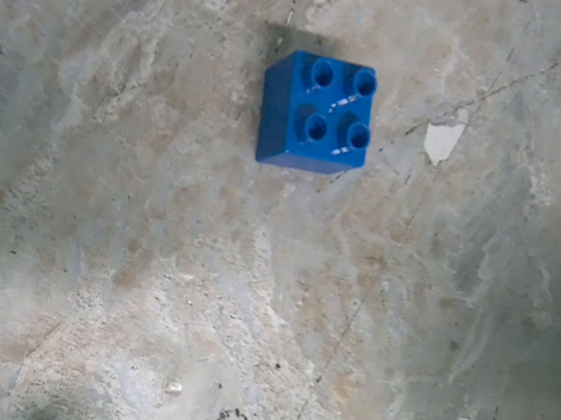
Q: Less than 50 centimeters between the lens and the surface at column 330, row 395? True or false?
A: true
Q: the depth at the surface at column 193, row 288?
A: The photo places the surface at column 193, row 288 at a depth of 18.6 centimeters.
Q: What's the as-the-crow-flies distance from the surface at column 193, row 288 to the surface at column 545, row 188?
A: The surface at column 545, row 188 lies at a distance from the surface at column 193, row 288 of about 16.8 centimeters.
